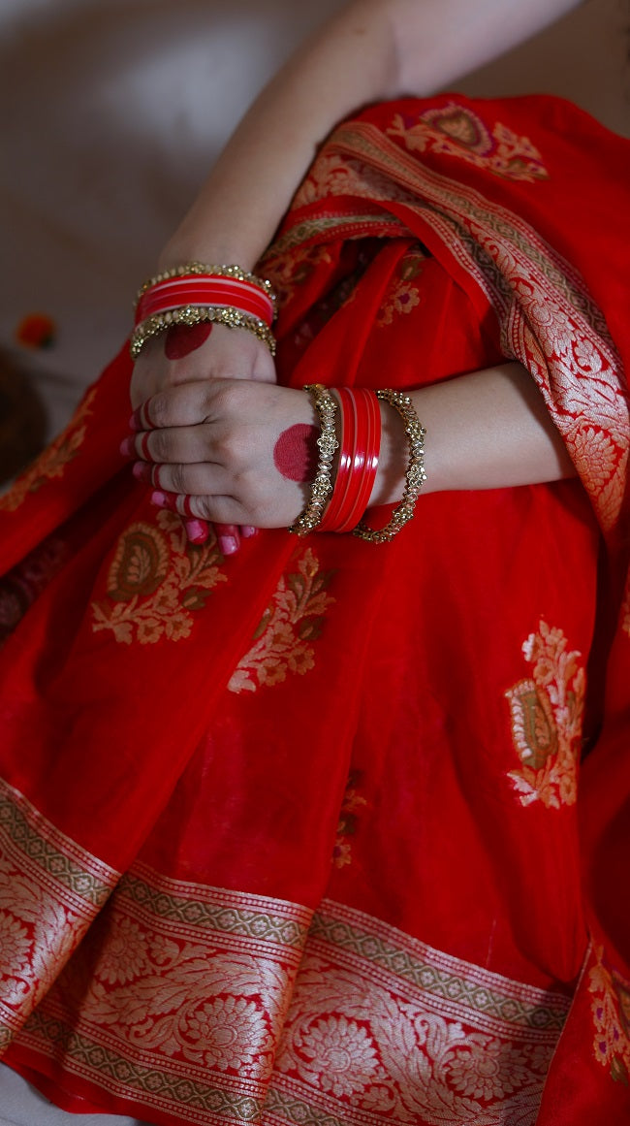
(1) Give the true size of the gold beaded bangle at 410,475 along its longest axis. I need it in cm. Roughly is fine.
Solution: 7 cm or so.
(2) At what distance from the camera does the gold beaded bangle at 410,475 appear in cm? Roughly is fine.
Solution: The gold beaded bangle at 410,475 sits about 70 cm away.
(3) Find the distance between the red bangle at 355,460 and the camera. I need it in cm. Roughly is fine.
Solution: The camera is 70 cm from the red bangle at 355,460.
